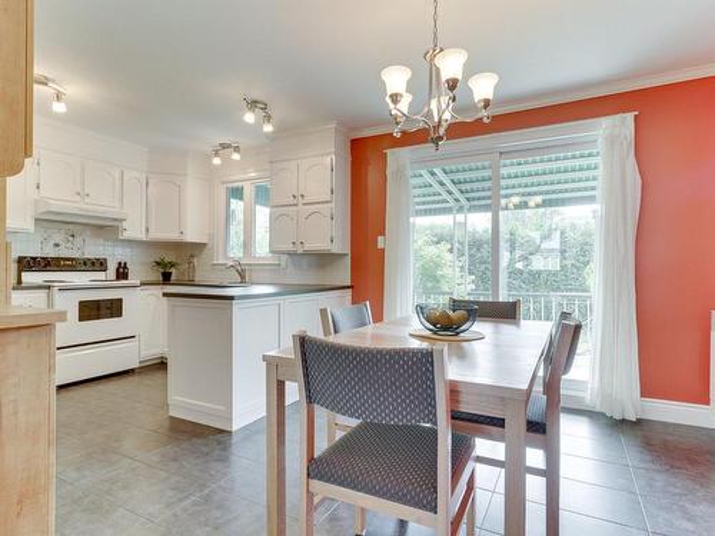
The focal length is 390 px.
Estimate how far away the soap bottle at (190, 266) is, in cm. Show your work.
Endpoints: (191, 253), (191, 281)
Actual size ≈ 35.6 cm
Size in the image = 281 - 253 = 28 px
Distance = focal length · actual size / size in the image = 390 · 35.6 / 28 = 495.9 cm
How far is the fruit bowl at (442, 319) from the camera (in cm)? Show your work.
Endpoints: (416, 315), (477, 316)
Actual size ≈ 27.6 cm
Size in the image = √((477 - 416)² + (316 - 315)²) = 61 px
Distance = focal length · actual size / size in the image = 390 · 27.6 / 61 = 176.5 cm
